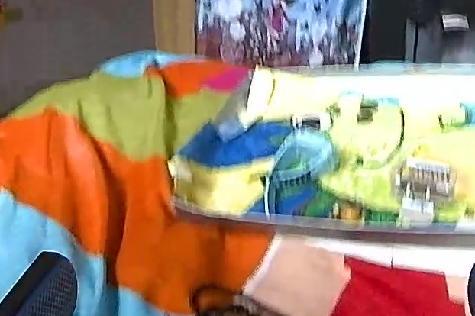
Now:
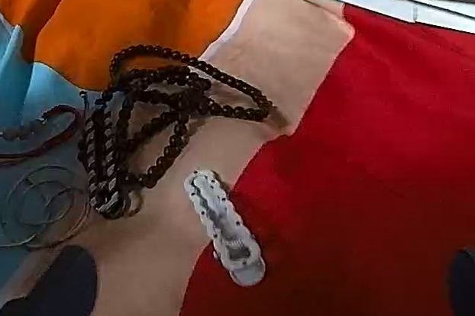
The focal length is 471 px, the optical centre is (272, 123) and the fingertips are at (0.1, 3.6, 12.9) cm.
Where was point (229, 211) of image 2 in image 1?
out of view
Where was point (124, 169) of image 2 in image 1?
out of view
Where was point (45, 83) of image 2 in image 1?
[133, 305]
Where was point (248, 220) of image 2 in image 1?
out of view
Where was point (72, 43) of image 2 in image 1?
[146, 274]
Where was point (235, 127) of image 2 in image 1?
out of view
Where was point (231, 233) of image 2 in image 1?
out of view
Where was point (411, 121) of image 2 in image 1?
out of view
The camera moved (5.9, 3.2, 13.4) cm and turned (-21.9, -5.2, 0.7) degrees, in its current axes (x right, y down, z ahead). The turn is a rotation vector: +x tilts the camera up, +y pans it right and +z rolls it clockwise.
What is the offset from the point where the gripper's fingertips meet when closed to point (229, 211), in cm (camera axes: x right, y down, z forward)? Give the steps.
Same point in image 1: out of view, so can't triangulate
Depth by eye ≈ 17.0 cm
Right of the camera = (x - centre x) · depth / focal length = (229 - 272) · 17.0 / 471 = -1.6 cm
Down from the camera = (y - centre y) · depth / focal length = (211 - 123) · 17.0 / 471 = 3.2 cm
From the fingertips = (right, down, depth) - fingertips = (-1.6, 3.2, 17.0) - (0.1, 3.6, 12.9) = (-1.7, -0.4, 4.1) cm
Would closing now pinch that exact spot? no
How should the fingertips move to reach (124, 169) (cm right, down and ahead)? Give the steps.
Same point in image 1: out of view, so can't triangulate
Depth by eye ≈ 20.0 cm
Right of the camera ≈ -6.6 cm
Down from the camera ≈ 2.1 cm
From the fingertips = (right, down, depth) - fingertips = (-6.6, 2.1, 20.0) - (0.1, 3.6, 12.9) = (-6.7, -1.5, 7.1) cm
Would closing now pinch that exact spot? no
